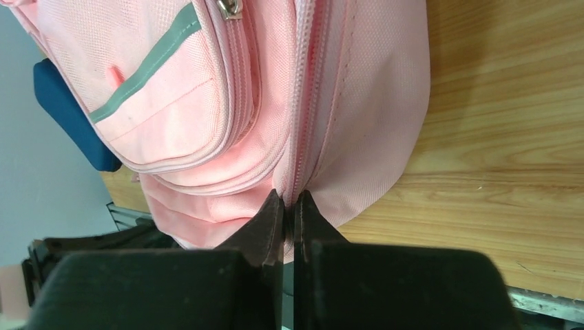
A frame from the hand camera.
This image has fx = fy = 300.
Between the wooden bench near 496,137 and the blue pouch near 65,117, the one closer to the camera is the wooden bench.
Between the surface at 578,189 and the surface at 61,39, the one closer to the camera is the surface at 578,189.
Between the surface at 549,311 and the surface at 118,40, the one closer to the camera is the surface at 549,311.
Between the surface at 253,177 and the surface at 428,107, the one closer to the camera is the surface at 428,107.
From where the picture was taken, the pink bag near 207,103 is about 6 in away.
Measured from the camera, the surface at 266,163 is 7 in away.
